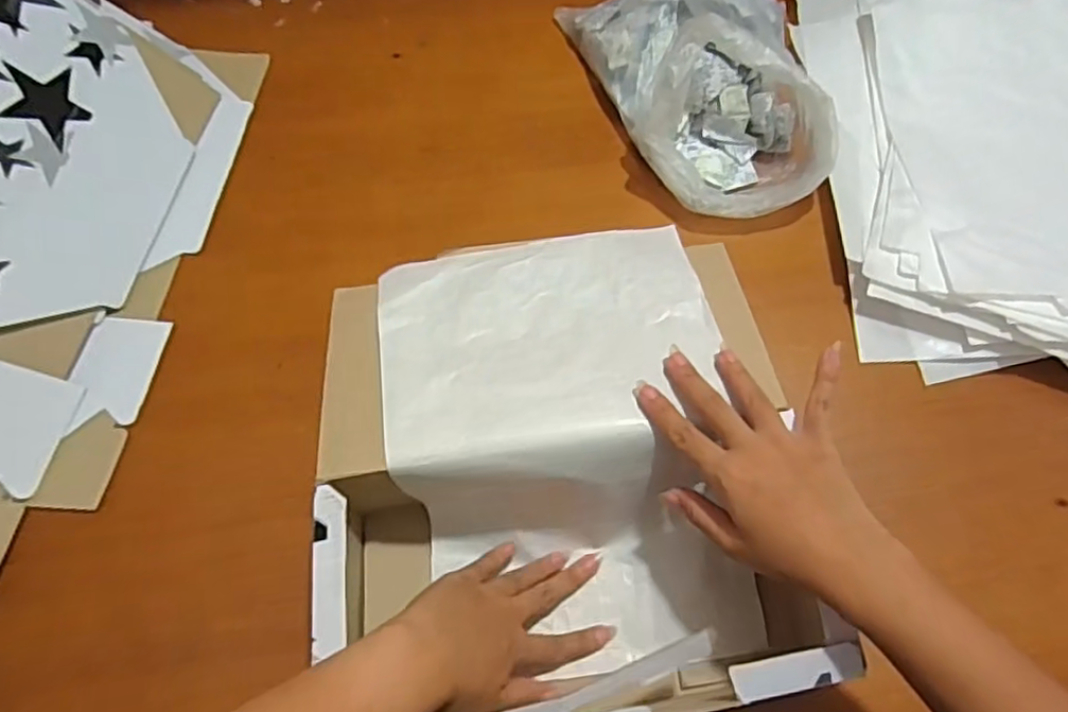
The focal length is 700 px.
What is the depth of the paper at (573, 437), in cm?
46.0
